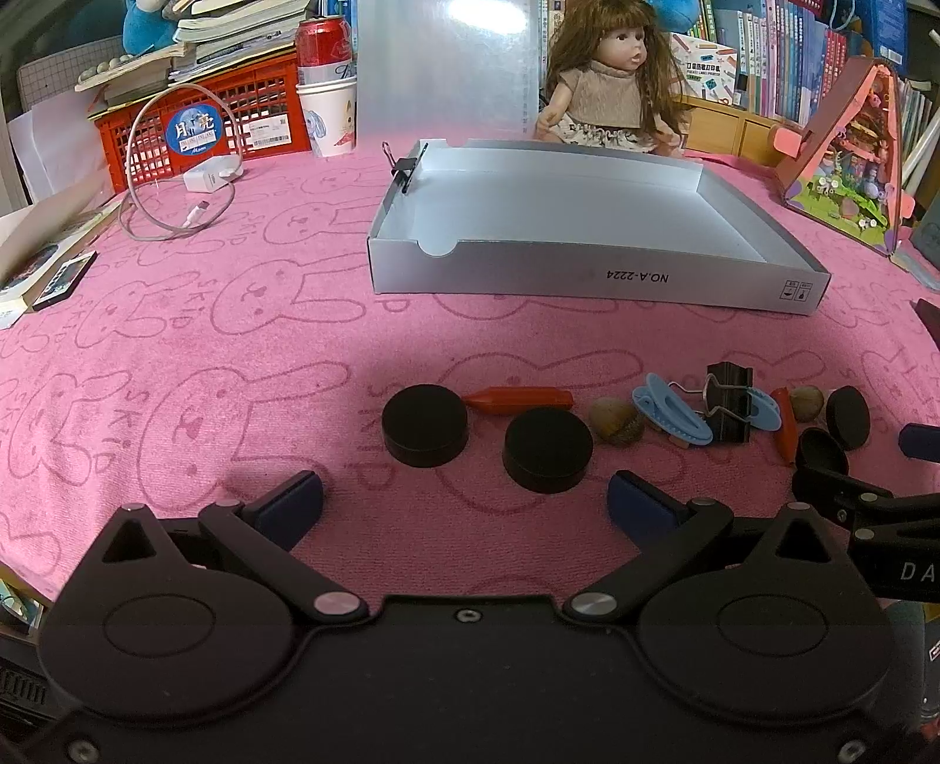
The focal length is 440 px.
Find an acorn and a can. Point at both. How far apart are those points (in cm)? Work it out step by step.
Acorn: at (615, 420), depth: about 16.4 cm
Can: at (324, 40), depth: about 37.3 cm
Gap across the image: about 44.9 cm
Depth gap = 37.3 - 16.4 = 20.9 cm
Distance = sqrt(gap across the image^2 + depth gap^2) = sqrt(44.9^2 + 20.9^2) = 49.5 cm
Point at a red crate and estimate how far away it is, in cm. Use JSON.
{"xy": [262, 89], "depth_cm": 45.5}
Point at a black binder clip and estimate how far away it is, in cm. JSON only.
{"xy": [403, 168], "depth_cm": 31.1}
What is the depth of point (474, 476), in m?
0.161
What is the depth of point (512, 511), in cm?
15.1
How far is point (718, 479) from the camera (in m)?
0.155
